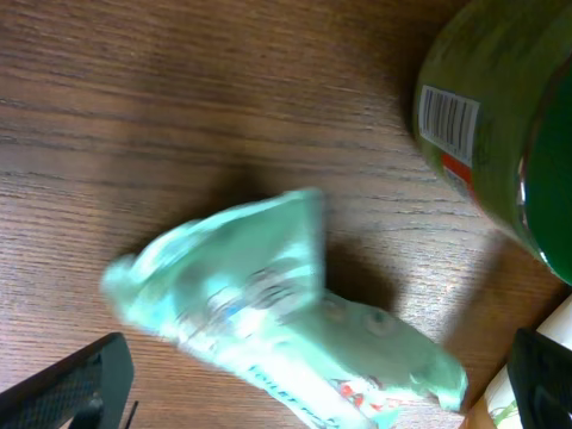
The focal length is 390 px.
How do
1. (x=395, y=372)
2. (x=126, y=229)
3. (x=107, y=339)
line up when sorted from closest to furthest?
(x=107, y=339), (x=395, y=372), (x=126, y=229)

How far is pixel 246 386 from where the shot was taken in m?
0.173

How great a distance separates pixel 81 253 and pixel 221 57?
8.2cm

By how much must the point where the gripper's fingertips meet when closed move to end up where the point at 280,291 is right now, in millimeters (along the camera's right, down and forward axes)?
(-10, -14, 8)

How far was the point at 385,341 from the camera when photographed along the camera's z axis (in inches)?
4.50

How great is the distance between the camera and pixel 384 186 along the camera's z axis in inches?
5.28

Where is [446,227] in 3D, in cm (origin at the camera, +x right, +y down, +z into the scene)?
(6.1, 0.5, 14.2)

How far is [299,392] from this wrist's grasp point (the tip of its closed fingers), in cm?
3.1

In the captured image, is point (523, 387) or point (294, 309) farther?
point (294, 309)

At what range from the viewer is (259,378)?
0.119 m

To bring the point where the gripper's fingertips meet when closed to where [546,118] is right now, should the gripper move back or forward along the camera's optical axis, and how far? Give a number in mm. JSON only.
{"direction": "back", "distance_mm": 37}

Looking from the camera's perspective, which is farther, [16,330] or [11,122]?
[16,330]

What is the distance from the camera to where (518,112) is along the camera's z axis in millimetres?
65

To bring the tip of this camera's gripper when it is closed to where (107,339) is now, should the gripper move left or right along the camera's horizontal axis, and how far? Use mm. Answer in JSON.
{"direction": "left", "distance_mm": 48}

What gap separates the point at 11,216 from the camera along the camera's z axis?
0.132 meters

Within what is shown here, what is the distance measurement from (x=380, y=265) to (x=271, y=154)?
61 millimetres

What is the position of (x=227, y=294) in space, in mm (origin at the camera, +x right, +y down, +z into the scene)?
(-15, 21, 103)

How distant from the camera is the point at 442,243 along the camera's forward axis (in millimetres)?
145

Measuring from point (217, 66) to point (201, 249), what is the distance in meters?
0.054

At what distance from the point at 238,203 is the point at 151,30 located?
0.057 meters

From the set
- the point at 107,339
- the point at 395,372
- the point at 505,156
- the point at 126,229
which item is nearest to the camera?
the point at 505,156

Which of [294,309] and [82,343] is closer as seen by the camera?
[294,309]

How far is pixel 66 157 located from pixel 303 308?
0.086m

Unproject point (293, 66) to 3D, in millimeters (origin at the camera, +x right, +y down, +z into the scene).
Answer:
(3, -45, 116)

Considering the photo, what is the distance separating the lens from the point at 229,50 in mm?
114

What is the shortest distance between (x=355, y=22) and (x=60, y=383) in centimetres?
11.3

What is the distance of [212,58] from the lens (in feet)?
0.377
